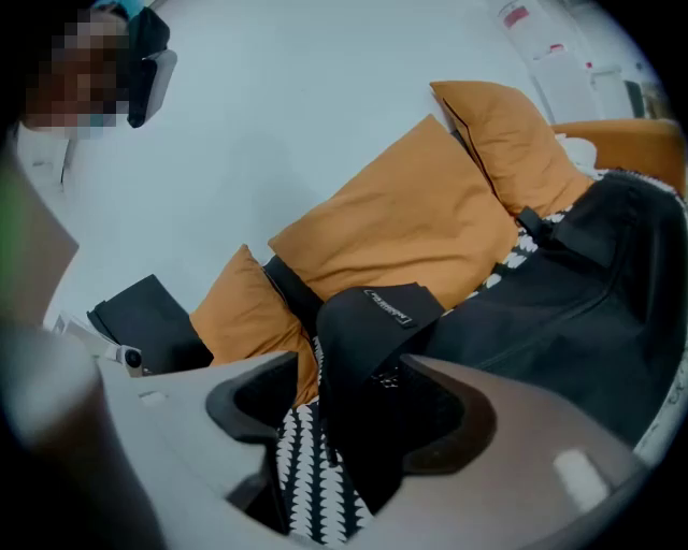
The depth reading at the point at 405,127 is 0.385 m.
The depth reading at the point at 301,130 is 0.384 m.
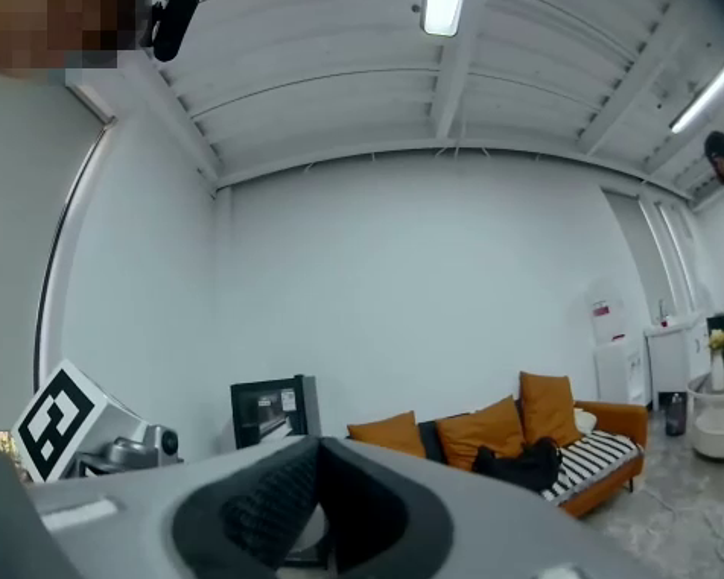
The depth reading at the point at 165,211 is 1.102 m.
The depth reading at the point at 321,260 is 1.682 m.
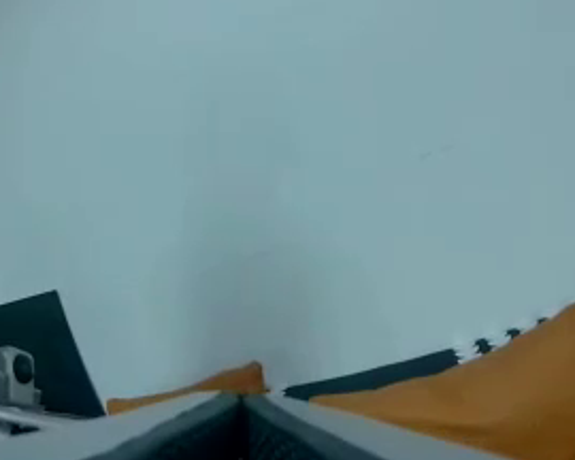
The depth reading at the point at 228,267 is 0.684 m.
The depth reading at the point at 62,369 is 0.740 m.
